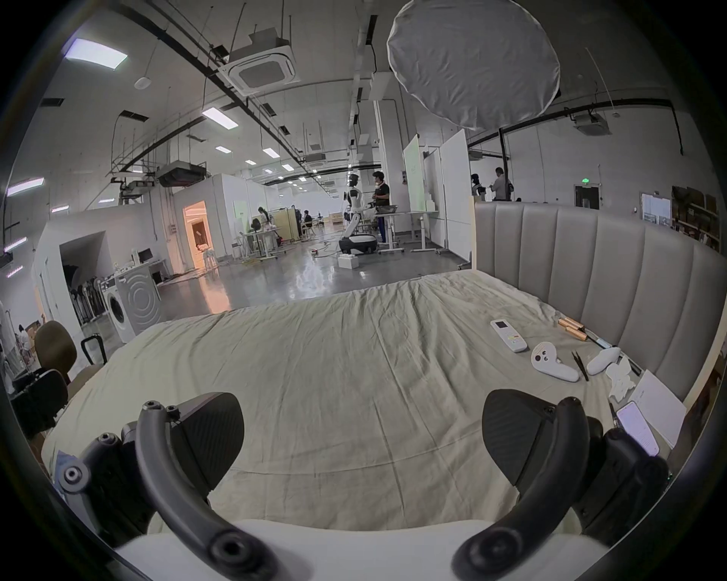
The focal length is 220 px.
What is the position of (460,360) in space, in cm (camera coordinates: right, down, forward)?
(22.8, 16.5, 46.1)

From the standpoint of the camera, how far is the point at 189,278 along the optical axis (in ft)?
15.762

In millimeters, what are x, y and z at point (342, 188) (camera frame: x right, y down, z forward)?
(-712, -3442, 6698)

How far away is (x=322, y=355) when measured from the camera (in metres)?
0.559

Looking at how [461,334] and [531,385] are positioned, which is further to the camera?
[461,334]

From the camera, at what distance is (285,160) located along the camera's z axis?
21.146ft

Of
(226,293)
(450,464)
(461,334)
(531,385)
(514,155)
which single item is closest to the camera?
(450,464)

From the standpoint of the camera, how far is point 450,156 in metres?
2.514

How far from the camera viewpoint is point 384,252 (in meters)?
4.060

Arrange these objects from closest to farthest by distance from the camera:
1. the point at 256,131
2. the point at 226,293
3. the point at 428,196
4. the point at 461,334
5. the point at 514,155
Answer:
1. the point at 461,334
2. the point at 226,293
3. the point at 428,196
4. the point at 256,131
5. the point at 514,155

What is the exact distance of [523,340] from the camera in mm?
441

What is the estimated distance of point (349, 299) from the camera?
898 mm

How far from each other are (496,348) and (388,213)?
3.808 meters

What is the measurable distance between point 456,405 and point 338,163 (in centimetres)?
803.8

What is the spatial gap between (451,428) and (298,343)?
483mm

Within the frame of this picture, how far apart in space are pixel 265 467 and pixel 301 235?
7.184 metres

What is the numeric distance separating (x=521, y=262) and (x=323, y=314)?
2.603 feet

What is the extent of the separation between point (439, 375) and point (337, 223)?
6.836 metres

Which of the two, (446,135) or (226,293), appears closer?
(226,293)

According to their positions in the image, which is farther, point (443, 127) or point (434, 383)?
point (443, 127)

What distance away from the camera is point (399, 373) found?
46.0 cm

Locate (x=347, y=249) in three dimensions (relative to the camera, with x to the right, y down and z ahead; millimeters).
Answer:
(-310, -765, 3958)

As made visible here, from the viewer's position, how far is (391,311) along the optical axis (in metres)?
0.743
